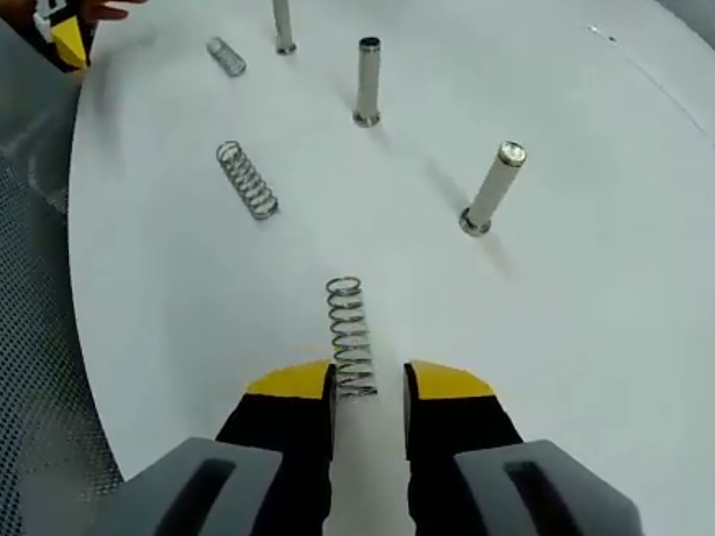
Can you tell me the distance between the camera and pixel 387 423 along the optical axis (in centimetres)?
13.2

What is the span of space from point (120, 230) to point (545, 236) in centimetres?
23.8

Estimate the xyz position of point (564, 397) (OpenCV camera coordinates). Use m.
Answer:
(0.094, 0.064, 0.132)

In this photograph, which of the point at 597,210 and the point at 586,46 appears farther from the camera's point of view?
the point at 586,46

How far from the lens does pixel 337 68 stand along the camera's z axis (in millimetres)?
221

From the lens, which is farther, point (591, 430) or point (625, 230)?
point (625, 230)

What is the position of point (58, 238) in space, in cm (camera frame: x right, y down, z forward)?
(-23.0, -1.1, 19.3)

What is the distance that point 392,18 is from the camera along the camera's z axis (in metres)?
0.256

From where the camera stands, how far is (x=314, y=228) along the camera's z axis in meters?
0.167

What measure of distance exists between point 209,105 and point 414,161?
0.481ft

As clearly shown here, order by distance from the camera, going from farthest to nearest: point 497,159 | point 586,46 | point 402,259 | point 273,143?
point 586,46, point 273,143, point 402,259, point 497,159

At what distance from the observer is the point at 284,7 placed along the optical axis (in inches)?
7.65

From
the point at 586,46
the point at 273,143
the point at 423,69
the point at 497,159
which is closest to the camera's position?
the point at 497,159

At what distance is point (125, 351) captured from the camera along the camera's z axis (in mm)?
141

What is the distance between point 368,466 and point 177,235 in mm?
144

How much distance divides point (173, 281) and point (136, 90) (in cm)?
18.8

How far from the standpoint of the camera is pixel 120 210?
0.173m

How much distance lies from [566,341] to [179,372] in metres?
0.179

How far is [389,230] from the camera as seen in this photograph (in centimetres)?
16.7

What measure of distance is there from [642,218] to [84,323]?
34.2 cm

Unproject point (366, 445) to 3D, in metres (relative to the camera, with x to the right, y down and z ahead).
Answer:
(0.004, 0.072, 0.128)

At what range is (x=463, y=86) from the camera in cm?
21.4

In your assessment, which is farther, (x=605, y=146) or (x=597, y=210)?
(x=605, y=146)
